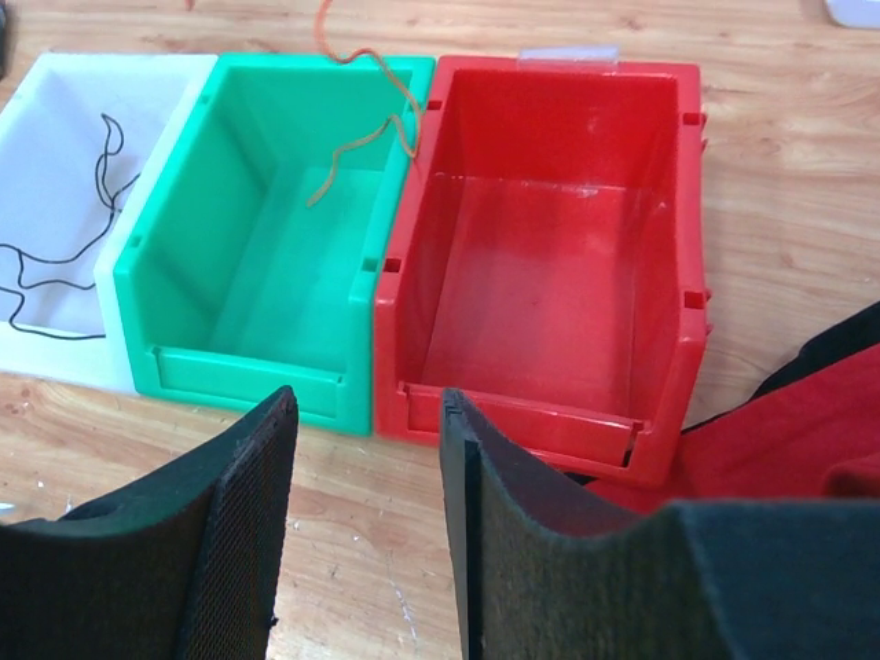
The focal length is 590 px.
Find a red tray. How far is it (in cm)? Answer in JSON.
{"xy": [542, 294], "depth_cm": 30.6}
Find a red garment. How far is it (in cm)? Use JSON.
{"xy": [866, 432], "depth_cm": 23.3}
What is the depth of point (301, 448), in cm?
29.3
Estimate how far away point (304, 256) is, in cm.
34.2
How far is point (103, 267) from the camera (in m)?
0.264
